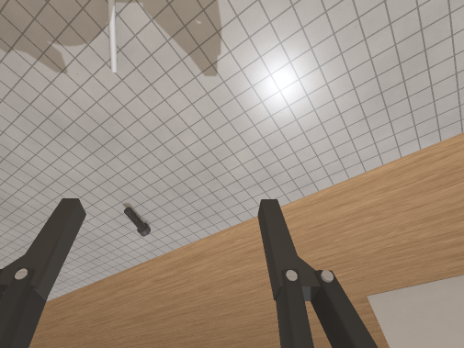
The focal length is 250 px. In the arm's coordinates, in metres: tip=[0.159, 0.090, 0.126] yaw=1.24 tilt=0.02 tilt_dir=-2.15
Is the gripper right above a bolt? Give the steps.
Bolt: at (138, 222)
Spot straight below the gripper: (187, 114)
Gap right in the image: about -0.069 m
Gap up in the image: about -0.151 m
Image right, in the arm's axes = (cos(yaw), sin(yaw)) = (cos(1.24), sin(1.24)) = (0.325, 0.946)
Image up, in the arm's axes = (-sin(yaw), cos(yaw)) = (-0.946, 0.325)
Move = gap right * image right + gap up * image up = -0.069 * (0.325, 0.946) + (-0.151) * (-0.946, 0.325) = (0.120, -0.114) m
Target = tip + move = (0.159, 0.090) + (0.120, -0.114) = (0.279, -0.024) m
Length of the move = sqrt(0.120^2 + (-0.114)^2) = 0.166 m
Lined up (within 0.02 m)? 0.166 >= 0.02, so no
